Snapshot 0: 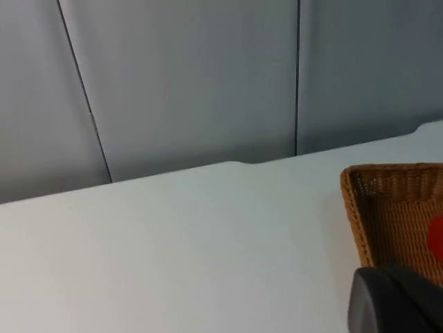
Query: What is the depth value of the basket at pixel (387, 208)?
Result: 68.5 cm.
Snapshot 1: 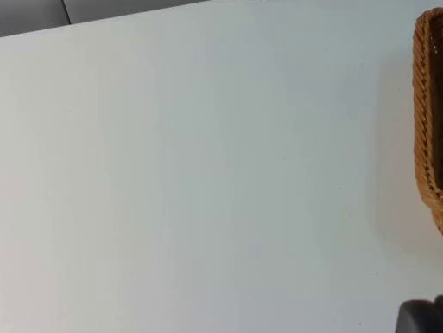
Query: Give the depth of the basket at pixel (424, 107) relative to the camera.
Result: 49.0 cm.
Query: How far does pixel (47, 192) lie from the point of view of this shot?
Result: 53.6 cm.
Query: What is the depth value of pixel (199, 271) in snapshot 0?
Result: 61.8 cm.
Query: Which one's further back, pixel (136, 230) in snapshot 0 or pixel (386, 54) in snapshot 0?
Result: Pixel (386, 54) in snapshot 0.
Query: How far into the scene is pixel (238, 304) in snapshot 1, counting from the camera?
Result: 43.3 cm.
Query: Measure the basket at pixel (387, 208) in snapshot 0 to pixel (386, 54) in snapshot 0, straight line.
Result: 32.2 cm.
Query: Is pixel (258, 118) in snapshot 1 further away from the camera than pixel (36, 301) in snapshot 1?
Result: Yep.
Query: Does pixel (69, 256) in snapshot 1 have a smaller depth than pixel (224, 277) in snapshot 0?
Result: Yep.
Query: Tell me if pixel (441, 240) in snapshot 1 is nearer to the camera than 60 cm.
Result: Yep.
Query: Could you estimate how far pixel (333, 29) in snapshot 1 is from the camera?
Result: 68.6 cm.
